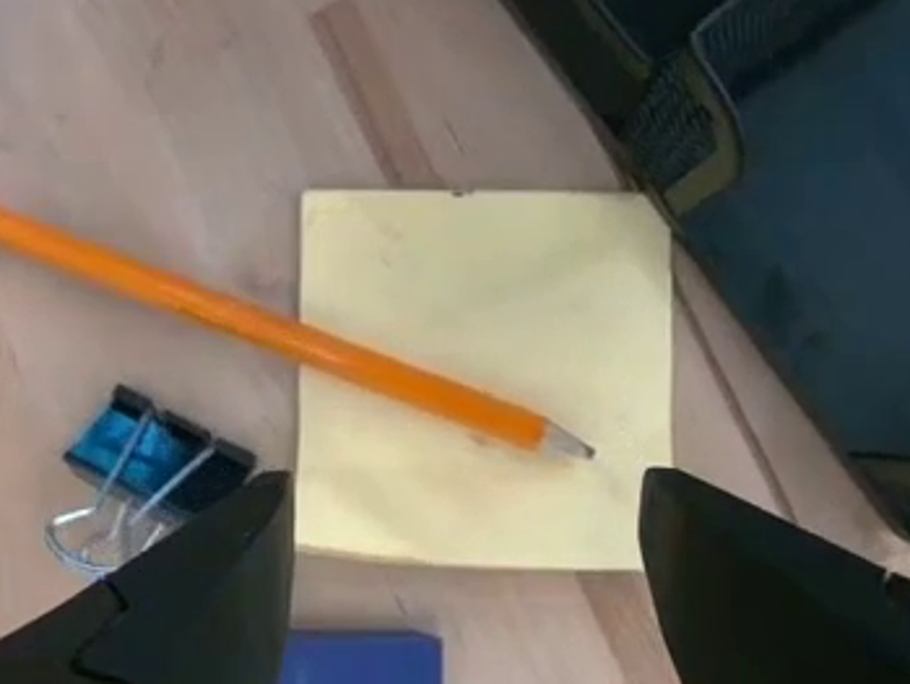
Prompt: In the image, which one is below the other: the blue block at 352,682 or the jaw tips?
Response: the blue block at 352,682

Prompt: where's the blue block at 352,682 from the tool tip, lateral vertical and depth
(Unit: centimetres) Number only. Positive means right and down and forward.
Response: (-2.1, 6.2, 4.1)

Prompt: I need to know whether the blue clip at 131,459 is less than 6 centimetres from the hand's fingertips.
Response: no

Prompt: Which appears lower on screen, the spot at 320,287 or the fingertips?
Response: the fingertips

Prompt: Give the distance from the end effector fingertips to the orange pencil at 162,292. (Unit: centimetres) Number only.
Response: 9.4

